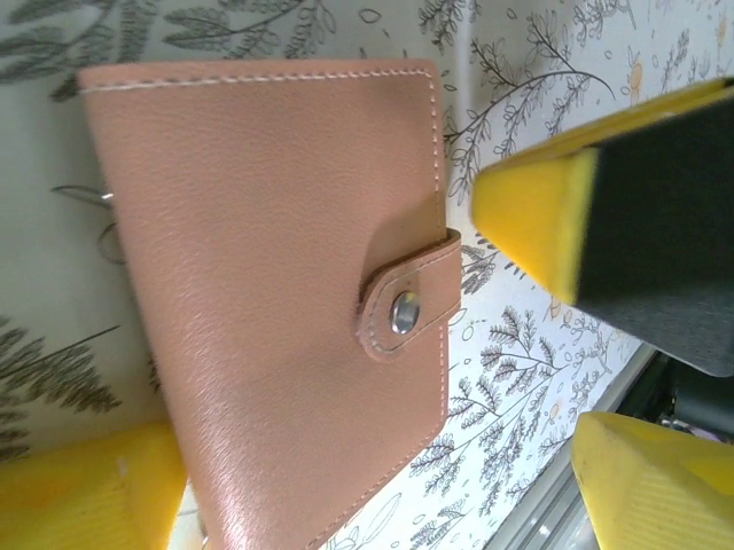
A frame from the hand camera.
Given the flowered table cloth at [539, 378] and the metal snap at [404, 312], return the one closer to the camera.
The metal snap.
From where this photo was taken, how far away is the card holder at [276, 287]? Give it in mm.
About 80 mm.
i need the depth for the surface at [38, 346]
Give it in mm.
About 76 mm.
For the log: distance between the card holder at [276, 287] and the metal snap at [404, 312]? Give it in mm.
About 31 mm.
Please compute the straight-line distance between the surface at [51, 464] and the flowered table cloth at [539, 378]. Give it in mm.
About 199 mm.
